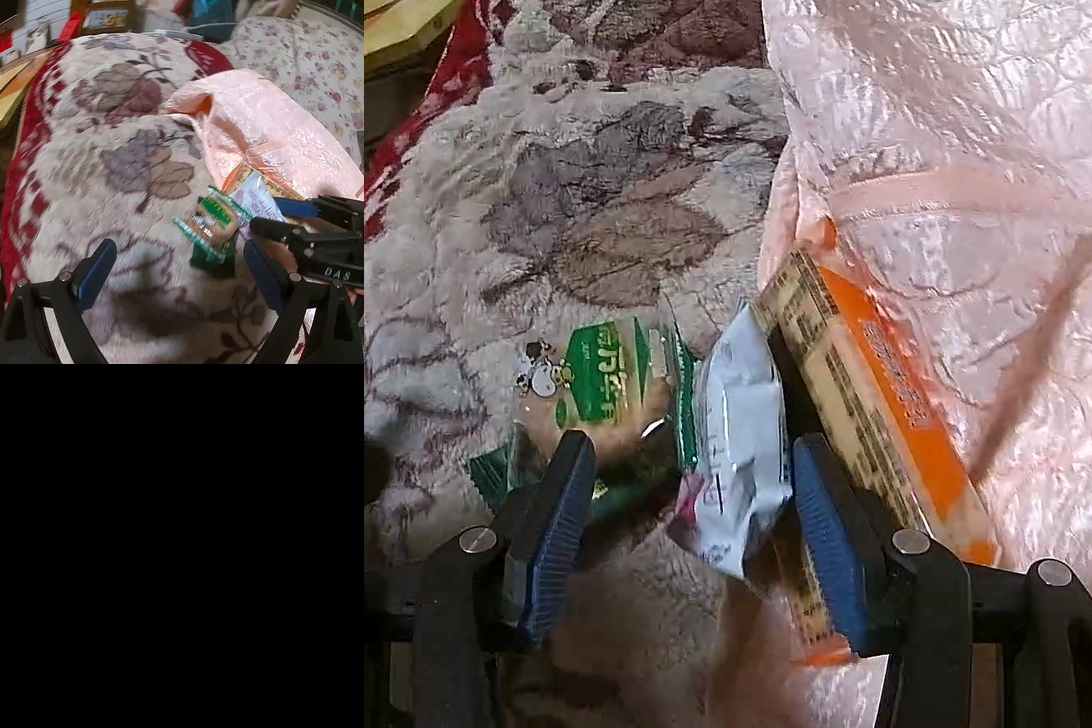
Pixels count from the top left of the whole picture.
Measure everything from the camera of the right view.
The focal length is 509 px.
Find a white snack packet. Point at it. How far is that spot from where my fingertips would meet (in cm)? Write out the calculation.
Where the fingertips would meet: at (694, 467), depth ≈ 12.9 cm
White snack packet: at (738, 439), depth ≈ 11.6 cm
Forward = object depth - fingertip depth = 11.6 - 12.9 = -1.3 cm
Right of the fingertips ≈ 1.0 cm
Down from the fingertips ≈ -1.1 cm
Total distance = √(forward² + right² + down²) = √((-1.3)² + 1.0² + (-1.1)²) = 2.0 cm
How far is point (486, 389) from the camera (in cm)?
19.3
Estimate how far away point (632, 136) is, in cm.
25.3
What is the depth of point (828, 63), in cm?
12.7
